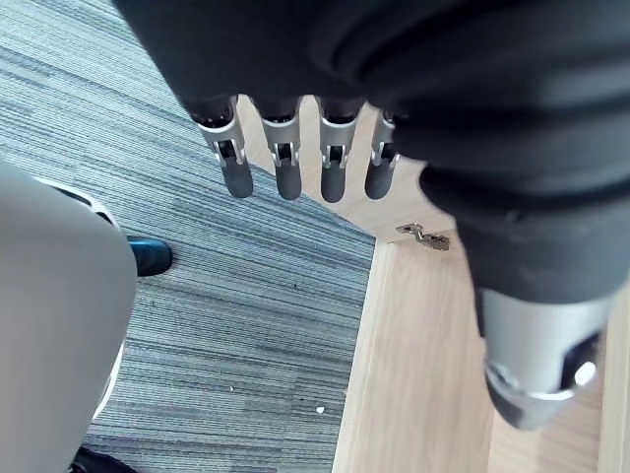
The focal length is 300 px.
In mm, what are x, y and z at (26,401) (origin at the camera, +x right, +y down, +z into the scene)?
(-132, 69, 131)

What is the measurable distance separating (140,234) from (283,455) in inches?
19.68

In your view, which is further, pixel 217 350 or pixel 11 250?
pixel 217 350

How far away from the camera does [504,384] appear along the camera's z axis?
0.062m

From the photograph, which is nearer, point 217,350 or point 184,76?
point 184,76

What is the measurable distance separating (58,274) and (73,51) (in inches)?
23.79

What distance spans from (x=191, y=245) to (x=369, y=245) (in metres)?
0.390

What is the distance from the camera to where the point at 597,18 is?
0.032m

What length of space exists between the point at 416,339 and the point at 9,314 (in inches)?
25.49

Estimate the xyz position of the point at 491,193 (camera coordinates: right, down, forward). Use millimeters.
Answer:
(26, -8, 46)

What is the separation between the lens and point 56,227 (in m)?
0.157

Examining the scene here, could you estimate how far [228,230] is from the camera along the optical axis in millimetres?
593

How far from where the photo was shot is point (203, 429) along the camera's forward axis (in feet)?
1.759

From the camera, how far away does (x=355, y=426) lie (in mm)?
596

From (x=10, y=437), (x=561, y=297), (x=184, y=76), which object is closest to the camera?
(x=561, y=297)

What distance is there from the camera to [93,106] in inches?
20.80

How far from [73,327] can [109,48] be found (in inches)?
24.49

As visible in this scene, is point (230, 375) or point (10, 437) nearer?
point (10, 437)

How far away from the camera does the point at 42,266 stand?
0.143 m

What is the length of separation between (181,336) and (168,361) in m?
0.045

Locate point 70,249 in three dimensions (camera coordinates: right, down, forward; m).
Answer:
(-0.137, 0.002, 0.162)

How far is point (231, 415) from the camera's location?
21.95 inches

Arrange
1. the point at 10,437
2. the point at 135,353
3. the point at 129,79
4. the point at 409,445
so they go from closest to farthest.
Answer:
1. the point at 10,437
2. the point at 135,353
3. the point at 129,79
4. the point at 409,445
